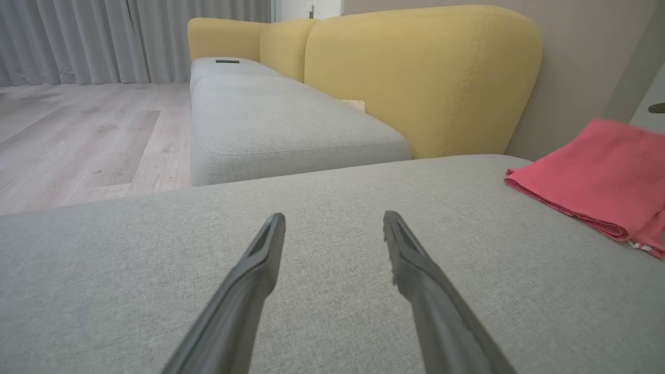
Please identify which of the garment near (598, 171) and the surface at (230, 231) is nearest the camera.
the surface at (230, 231)
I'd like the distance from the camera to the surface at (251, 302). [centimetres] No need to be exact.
7 cm
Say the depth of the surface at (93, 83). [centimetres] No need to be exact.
267 cm
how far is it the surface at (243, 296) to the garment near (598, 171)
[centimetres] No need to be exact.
49 cm
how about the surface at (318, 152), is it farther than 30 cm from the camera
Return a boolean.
true
